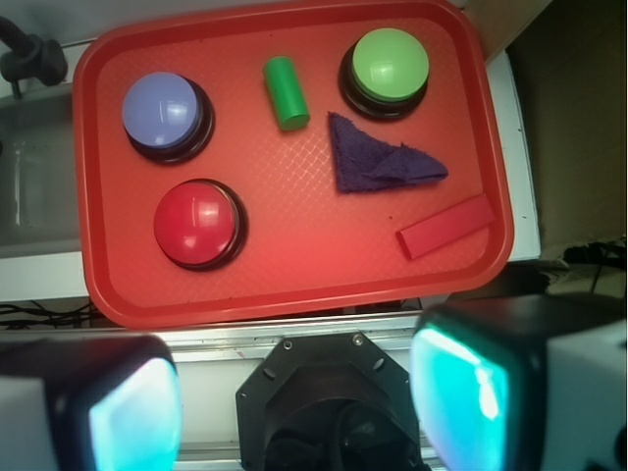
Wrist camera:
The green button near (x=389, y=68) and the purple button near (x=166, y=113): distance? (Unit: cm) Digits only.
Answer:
21.2
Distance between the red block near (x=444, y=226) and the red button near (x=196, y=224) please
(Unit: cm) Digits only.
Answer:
22.7
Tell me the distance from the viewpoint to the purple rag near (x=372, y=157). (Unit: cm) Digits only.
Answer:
30.8
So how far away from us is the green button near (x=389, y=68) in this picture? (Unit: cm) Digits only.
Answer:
29.7
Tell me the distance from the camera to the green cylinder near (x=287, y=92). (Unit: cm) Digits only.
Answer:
30.2
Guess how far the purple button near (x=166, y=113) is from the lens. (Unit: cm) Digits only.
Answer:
29.3
